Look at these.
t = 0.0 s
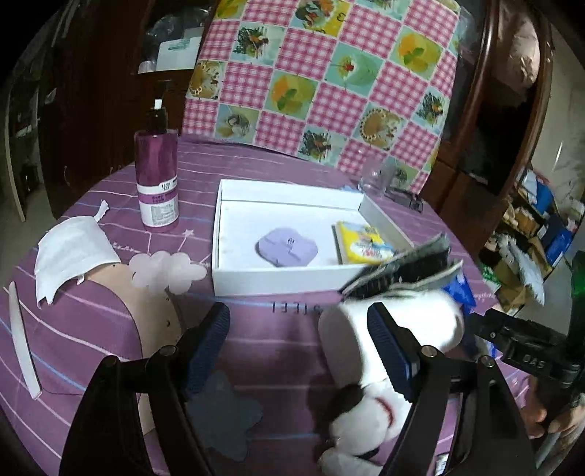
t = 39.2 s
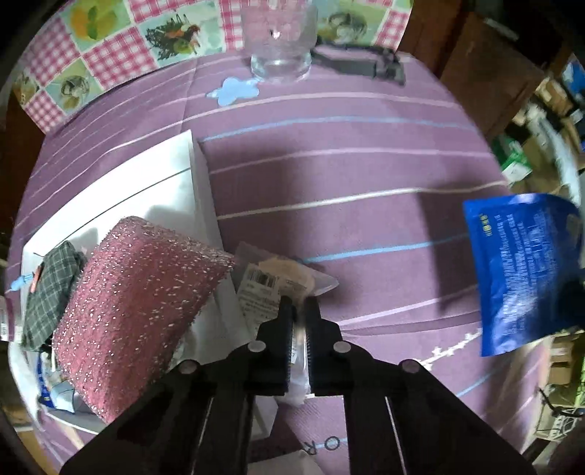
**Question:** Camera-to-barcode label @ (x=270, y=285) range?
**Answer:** 5.2 inches

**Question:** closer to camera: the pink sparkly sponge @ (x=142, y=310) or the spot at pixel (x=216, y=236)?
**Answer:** The pink sparkly sponge @ (x=142, y=310)

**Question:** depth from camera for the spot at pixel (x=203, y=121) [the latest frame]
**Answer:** 7.4 inches

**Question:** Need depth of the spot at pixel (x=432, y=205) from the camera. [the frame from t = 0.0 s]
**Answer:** 27.3 inches

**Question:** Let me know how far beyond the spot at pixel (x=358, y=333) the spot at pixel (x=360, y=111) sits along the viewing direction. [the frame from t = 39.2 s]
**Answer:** 2.4 inches

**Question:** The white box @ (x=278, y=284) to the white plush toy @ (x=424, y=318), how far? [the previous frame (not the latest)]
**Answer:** 5.7 inches

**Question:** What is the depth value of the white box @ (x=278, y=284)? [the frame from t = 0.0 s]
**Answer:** 8.6 inches

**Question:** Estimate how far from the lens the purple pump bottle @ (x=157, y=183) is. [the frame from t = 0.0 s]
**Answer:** 8.6 inches

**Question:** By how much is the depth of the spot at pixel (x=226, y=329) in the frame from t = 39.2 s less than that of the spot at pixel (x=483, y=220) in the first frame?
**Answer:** 22.9 inches

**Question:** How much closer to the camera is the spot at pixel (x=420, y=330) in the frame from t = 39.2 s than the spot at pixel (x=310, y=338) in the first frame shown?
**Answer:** 2.9 inches

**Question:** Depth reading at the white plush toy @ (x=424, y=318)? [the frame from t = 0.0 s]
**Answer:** 6.8 inches

